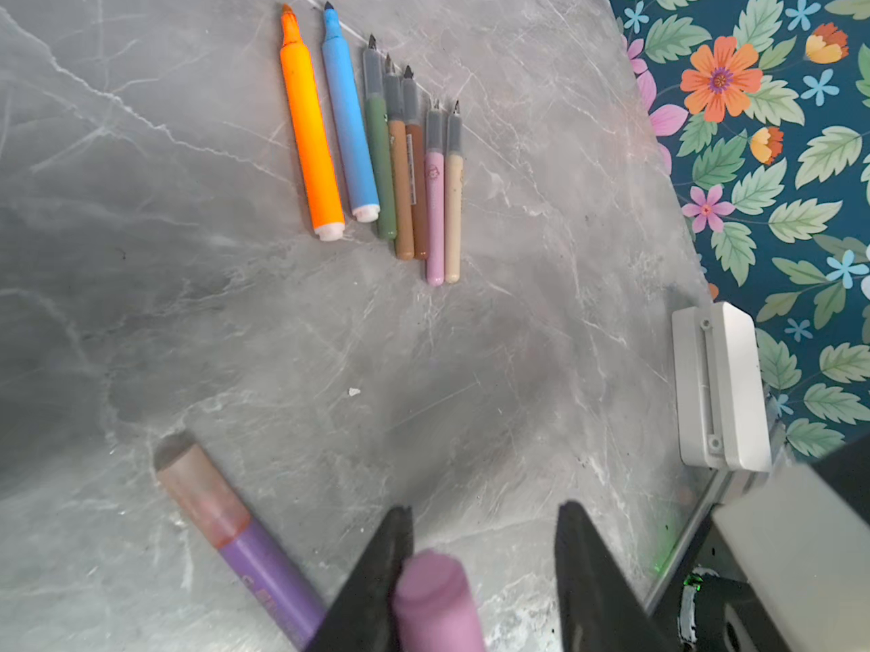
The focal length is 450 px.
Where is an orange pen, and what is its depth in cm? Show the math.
Location: (296, 59)
Edge pixels: (285, 5), (332, 241)
Span in pixels = sqrt((332 - 285)**2 + (241 - 5)**2) = 241 px
Real span ~ 12.3 cm
Distance = focal length * real span / span in pixels = 450 * 12.3 / 241 = 23.0 cm
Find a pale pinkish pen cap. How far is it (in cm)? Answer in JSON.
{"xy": [436, 611], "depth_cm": 6.5}
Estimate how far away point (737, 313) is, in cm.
44.6
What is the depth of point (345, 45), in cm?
25.8
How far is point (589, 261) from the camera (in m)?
0.394
